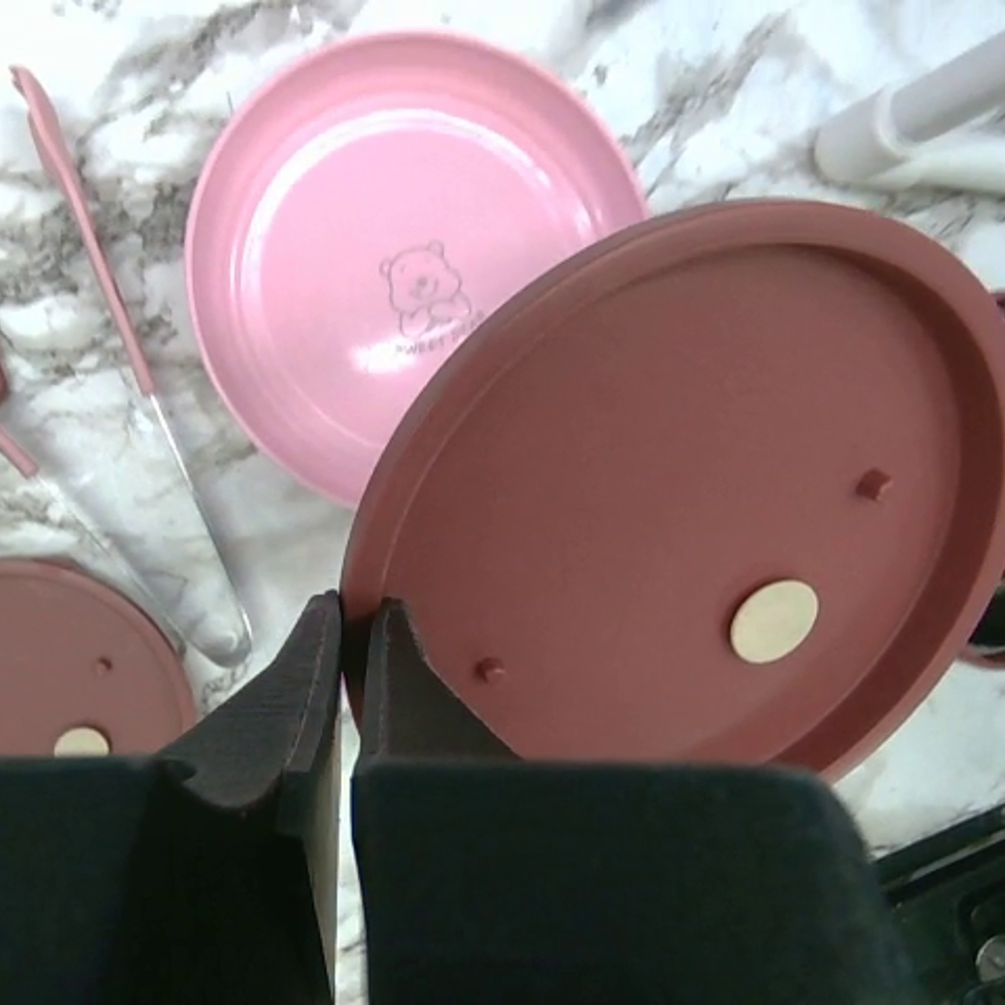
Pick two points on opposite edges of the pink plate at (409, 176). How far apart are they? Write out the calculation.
True span ≈ 18.7 cm
Opposite edges: (218, 386), (537, 69)
Apparent span = √((537 - 218)² + (386 - 69)²) = 450 px
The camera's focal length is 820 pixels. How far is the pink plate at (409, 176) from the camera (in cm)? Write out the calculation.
Depth = focal length · true span / apparent span = 820 · 18.7 / 450 = 34.1 cm
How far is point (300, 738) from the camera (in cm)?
8.4
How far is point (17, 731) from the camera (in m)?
0.330
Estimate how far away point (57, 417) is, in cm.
33.3
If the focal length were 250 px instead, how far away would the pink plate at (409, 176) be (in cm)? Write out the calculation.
Depth = focal length · true span / apparent span = 250 · 18.7 / 450 = 10.4 cm
